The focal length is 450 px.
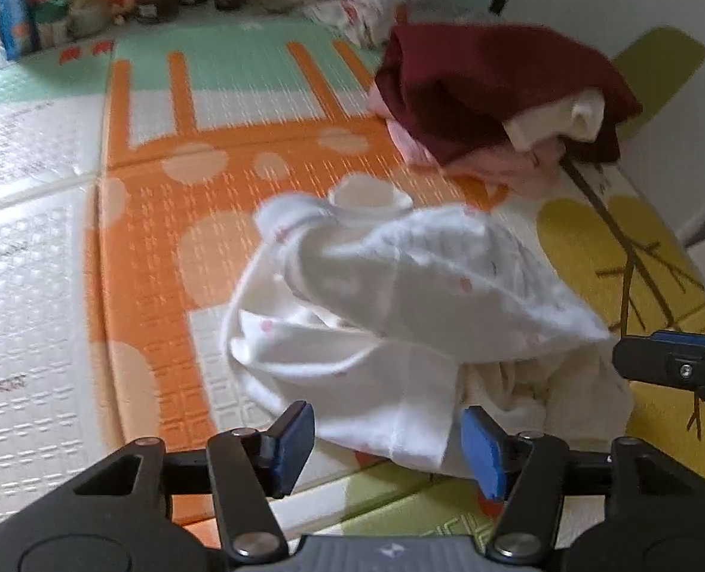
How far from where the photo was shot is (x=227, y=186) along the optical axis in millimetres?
342

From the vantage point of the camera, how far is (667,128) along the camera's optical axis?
1261 millimetres

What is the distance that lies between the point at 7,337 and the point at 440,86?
387mm

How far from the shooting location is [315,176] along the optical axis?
0.366 meters

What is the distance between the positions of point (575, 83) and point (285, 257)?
34.0 centimetres

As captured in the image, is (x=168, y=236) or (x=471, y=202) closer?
(x=168, y=236)

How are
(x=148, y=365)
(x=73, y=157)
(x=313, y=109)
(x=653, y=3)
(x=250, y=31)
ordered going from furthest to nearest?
(x=653, y=3) > (x=250, y=31) > (x=313, y=109) > (x=73, y=157) > (x=148, y=365)

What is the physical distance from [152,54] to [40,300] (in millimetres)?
347

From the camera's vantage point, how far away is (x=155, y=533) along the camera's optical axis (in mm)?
57

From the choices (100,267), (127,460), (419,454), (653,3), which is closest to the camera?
(127,460)

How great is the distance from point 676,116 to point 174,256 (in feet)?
5.484

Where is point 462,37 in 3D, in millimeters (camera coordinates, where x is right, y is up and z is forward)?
(99, 237, 369)

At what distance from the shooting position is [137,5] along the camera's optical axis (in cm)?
48.8

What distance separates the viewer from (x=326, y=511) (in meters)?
0.227

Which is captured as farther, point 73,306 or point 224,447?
point 73,306

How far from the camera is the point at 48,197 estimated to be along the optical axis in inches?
11.99

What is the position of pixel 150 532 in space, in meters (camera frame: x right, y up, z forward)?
(-0.032, -0.038, 0.057)

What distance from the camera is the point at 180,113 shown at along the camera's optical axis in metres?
0.396

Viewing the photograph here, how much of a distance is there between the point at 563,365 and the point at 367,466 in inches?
5.39

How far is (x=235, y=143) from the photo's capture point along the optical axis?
0.386 meters

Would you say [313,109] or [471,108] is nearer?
[471,108]

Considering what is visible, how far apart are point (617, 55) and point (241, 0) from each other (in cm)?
97.7

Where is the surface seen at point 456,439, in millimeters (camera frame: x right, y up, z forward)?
(56, -83, 228)
